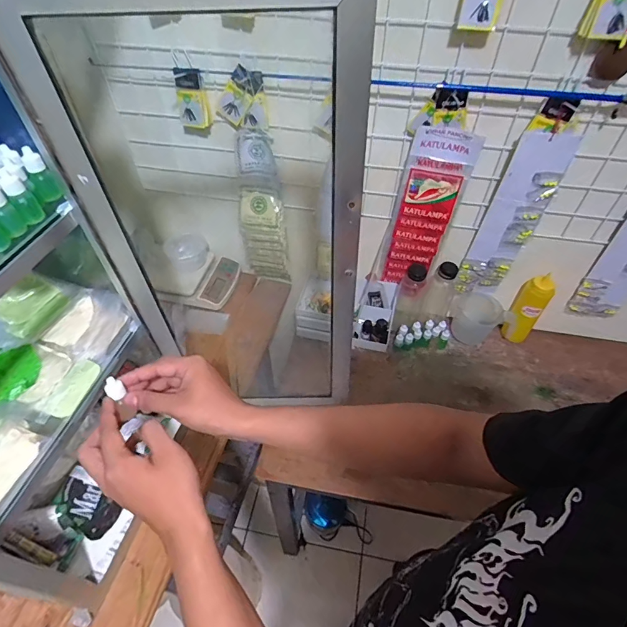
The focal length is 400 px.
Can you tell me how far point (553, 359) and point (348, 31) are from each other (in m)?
0.894

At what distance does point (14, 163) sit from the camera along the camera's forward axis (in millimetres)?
405

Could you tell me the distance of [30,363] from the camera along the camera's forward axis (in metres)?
0.516

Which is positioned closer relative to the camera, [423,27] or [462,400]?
[423,27]

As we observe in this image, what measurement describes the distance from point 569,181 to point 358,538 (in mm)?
1214

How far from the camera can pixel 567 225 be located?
2.585ft

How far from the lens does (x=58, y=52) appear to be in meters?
0.713

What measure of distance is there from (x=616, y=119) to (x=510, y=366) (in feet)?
1.759

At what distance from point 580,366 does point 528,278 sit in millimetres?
245

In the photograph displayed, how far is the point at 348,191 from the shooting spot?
41.1 centimetres

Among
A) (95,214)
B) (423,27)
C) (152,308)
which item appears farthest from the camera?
(423,27)

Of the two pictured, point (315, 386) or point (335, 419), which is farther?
point (315, 386)

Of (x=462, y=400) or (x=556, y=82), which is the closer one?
(x=556, y=82)

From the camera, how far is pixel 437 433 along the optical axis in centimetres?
42.4

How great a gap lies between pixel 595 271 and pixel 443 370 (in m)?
0.373

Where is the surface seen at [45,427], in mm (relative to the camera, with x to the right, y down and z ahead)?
(-329, 140, 496)

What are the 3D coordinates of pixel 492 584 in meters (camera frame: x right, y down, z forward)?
(0.129, 0.196, 0.293)

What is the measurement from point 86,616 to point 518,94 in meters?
0.989

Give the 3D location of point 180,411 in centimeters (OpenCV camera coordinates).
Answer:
(-14.0, 10.3, 42.7)

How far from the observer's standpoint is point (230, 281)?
3.248ft

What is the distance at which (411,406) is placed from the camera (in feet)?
1.450

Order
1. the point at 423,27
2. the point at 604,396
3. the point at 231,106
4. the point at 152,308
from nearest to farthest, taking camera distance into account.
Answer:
the point at 152,308, the point at 423,27, the point at 231,106, the point at 604,396

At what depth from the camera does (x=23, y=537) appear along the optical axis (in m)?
0.531
